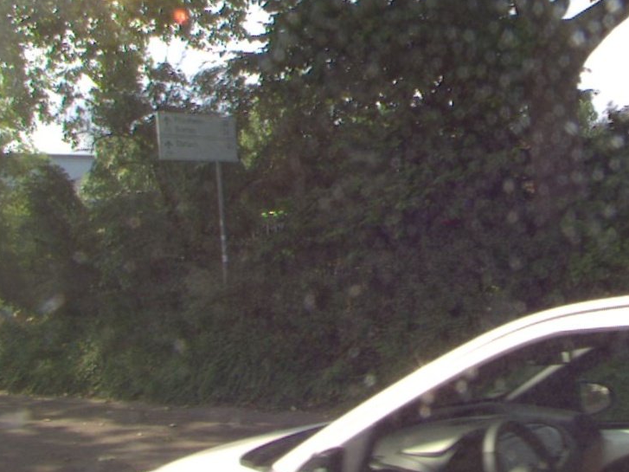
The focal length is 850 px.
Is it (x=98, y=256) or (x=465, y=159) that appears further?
(x=98, y=256)

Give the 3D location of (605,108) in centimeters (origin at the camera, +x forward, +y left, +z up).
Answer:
(878, -310, 131)

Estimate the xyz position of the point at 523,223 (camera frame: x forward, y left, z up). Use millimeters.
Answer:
(8528, -2149, 124)

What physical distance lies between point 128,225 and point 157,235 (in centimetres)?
44

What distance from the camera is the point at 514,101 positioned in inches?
357

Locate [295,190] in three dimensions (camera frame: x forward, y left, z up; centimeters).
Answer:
(1105, 20, 54)

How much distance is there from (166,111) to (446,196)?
4.67 meters

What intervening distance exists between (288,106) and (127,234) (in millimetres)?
3228

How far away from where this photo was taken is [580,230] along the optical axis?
315 inches

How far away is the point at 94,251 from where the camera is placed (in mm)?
13075

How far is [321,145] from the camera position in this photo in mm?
10663

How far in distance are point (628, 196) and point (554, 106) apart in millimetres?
1186

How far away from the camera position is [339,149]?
33.0 feet

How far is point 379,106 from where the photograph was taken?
9534 millimetres

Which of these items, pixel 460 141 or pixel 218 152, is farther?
pixel 218 152

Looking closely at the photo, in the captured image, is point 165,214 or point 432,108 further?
point 165,214

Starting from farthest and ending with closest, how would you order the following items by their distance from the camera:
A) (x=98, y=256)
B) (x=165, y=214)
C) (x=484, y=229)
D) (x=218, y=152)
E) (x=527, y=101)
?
(x=98, y=256)
(x=165, y=214)
(x=218, y=152)
(x=484, y=229)
(x=527, y=101)

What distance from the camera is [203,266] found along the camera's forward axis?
36.3 ft

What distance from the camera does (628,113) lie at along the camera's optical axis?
8839mm

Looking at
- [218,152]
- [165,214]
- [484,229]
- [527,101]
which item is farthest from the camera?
[165,214]

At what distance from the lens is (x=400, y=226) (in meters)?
9.37

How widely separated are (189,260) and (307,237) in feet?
9.23

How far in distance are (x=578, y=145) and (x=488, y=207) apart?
115 centimetres
